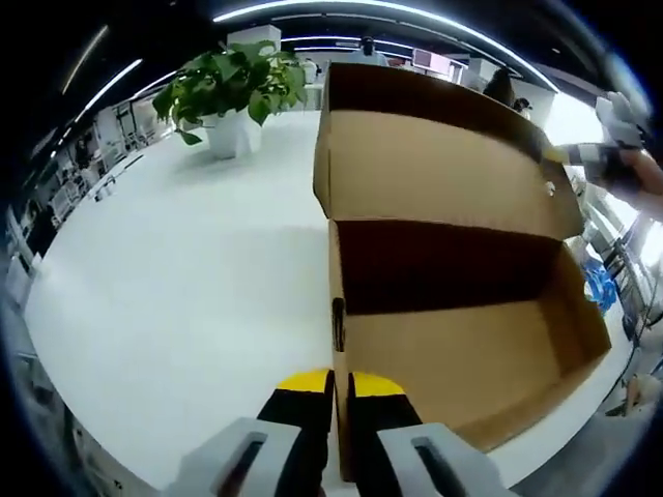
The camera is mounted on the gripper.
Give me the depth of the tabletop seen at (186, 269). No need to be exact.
222 mm
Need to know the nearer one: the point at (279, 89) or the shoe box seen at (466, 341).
The shoe box seen at (466, 341)
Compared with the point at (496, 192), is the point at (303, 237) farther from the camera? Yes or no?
Yes
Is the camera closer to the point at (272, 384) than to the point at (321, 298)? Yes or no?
Yes
